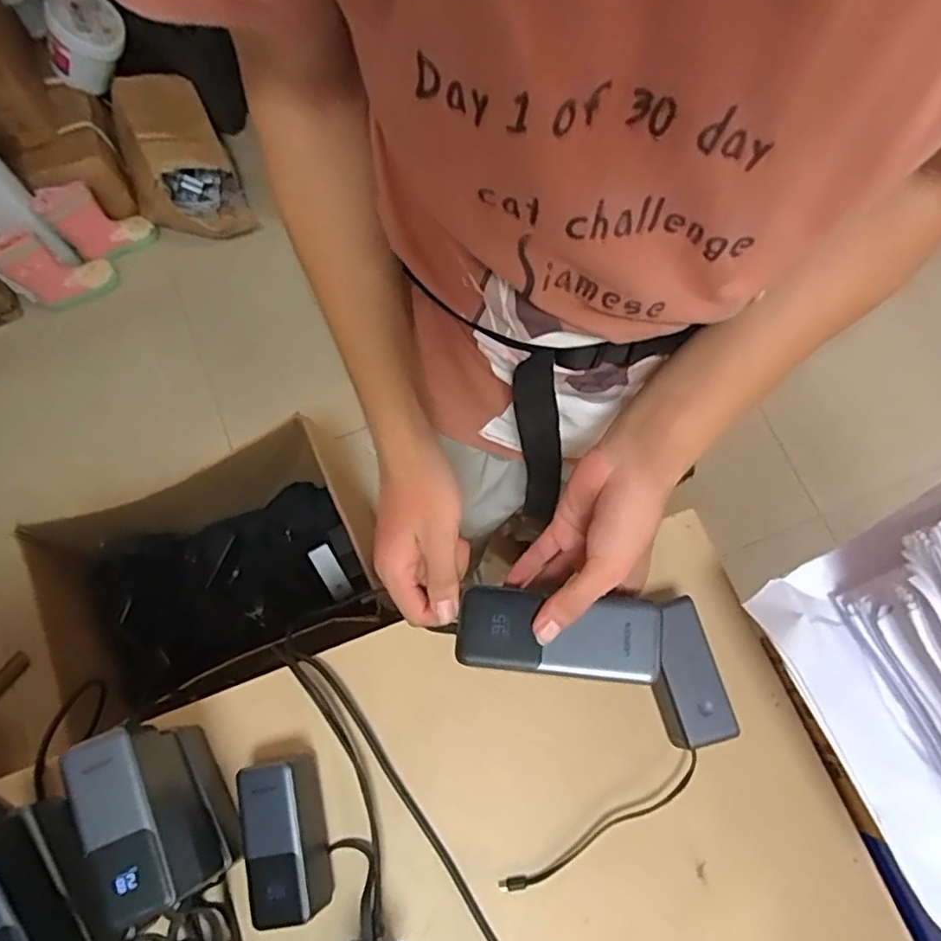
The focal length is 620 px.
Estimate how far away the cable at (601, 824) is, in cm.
55.1
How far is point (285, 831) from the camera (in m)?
0.52
